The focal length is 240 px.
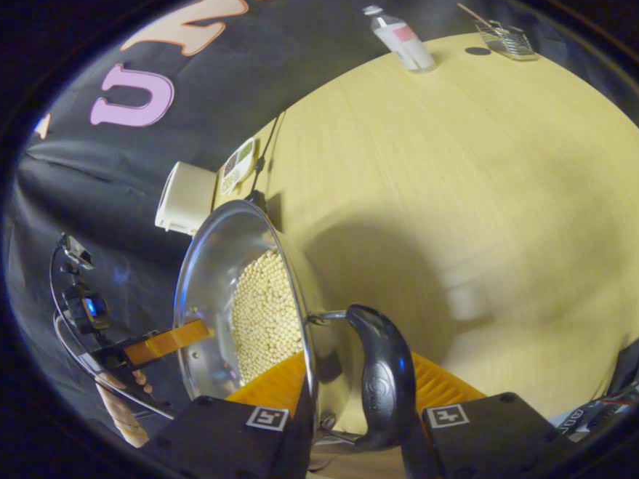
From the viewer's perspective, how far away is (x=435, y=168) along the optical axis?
171 mm

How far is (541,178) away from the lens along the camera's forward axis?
0.351ft

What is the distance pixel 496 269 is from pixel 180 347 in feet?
1.23

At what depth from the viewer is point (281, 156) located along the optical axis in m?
0.33

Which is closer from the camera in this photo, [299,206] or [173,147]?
[299,206]

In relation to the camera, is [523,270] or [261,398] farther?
[523,270]

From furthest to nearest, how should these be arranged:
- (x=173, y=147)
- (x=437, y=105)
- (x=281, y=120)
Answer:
(x=173, y=147) → (x=281, y=120) → (x=437, y=105)

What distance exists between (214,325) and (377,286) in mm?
241

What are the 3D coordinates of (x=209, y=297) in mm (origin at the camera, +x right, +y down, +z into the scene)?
(-155, 88, 289)

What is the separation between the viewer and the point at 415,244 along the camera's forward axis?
17.1 centimetres

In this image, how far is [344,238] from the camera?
0.22 meters

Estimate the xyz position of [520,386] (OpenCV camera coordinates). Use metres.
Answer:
(0.137, 0.118, 0.083)

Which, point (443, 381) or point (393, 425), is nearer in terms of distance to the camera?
point (393, 425)

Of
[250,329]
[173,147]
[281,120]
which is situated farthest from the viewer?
[173,147]

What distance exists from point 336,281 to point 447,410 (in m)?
0.17

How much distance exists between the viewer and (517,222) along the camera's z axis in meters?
0.12

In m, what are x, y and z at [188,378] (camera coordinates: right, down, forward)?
(-0.194, 0.210, 0.230)

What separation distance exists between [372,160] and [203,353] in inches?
13.79

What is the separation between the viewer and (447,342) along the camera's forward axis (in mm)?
134

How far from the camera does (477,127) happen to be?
0.15 metres

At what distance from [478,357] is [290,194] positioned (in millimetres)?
283

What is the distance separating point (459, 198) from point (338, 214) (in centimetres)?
11.8

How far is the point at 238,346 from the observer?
257 mm
